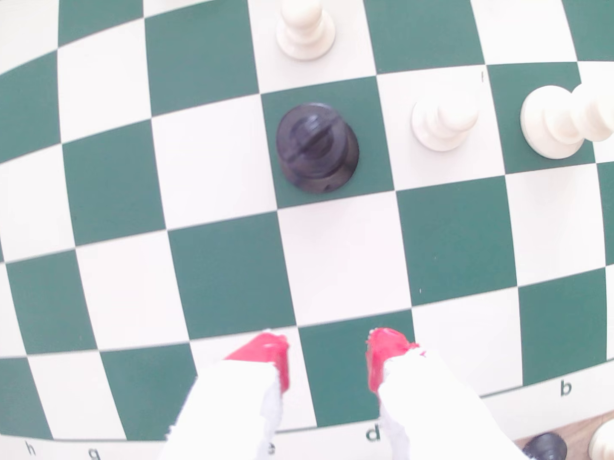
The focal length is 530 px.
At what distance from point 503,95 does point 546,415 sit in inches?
4.53

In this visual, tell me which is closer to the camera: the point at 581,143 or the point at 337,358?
the point at 581,143

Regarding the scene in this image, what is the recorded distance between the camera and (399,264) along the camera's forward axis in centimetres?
16.3

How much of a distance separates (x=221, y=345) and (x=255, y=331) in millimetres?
13

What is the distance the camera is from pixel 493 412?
0.542ft

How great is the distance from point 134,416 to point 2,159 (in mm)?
111

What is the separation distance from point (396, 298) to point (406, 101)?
63 mm

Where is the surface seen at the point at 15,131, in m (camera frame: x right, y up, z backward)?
(-0.112, 0.038, -0.168)

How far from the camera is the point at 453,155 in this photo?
0.160 meters

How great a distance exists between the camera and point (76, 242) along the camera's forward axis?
16.9cm

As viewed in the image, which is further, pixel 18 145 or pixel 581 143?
pixel 18 145

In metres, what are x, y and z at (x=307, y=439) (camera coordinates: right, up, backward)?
(0.000, -0.072, -0.170)

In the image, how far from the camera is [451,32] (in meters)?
0.156

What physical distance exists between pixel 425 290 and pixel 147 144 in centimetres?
10.2

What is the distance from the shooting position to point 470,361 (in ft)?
0.540

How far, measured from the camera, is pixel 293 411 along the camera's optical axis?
16.9cm

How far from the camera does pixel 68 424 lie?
0.175 metres

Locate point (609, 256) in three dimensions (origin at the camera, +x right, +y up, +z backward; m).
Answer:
(0.107, -0.009, -0.159)

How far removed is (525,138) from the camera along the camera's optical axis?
6.22 inches

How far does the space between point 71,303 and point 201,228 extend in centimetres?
5.8
